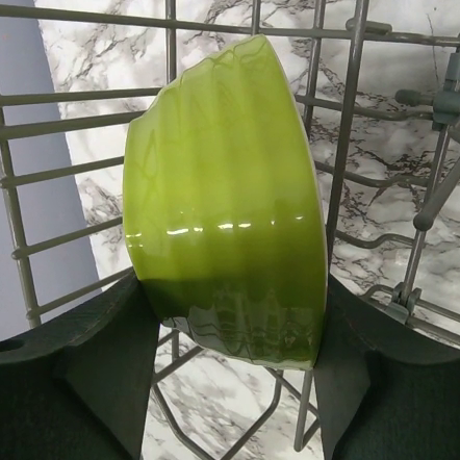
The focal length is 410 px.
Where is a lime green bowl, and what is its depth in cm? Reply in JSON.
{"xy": [223, 222], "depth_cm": 9.7}
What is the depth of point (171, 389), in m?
0.428
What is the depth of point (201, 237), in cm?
9.9
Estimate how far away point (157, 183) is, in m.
0.107
